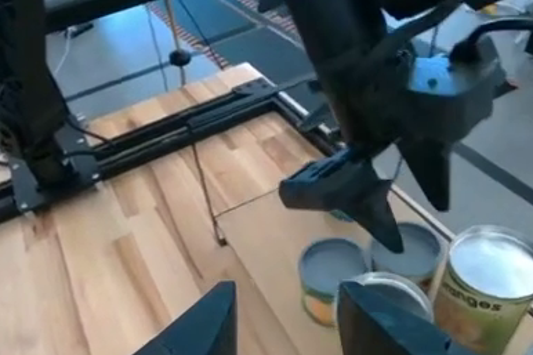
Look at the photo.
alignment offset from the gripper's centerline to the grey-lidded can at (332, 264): Right 6.1 centimeters; down 12.5 centimeters
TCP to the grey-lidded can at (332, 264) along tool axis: 27.3 centimeters
